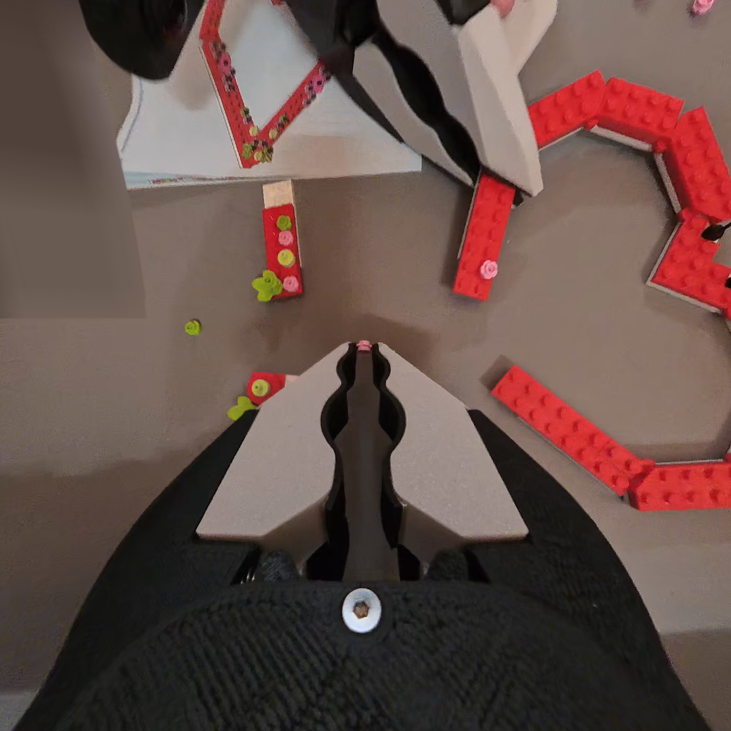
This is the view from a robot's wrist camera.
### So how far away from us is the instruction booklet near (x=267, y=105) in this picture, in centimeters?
That's 19.3 centimeters.

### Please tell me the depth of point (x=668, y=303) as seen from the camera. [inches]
About 5.8 inches.

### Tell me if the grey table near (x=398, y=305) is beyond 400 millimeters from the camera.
No

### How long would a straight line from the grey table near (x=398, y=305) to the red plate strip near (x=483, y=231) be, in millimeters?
Somewhere around 48 millimeters.

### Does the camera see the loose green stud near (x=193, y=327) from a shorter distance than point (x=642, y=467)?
No

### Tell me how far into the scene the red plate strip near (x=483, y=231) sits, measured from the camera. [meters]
Maybe 0.146 meters.

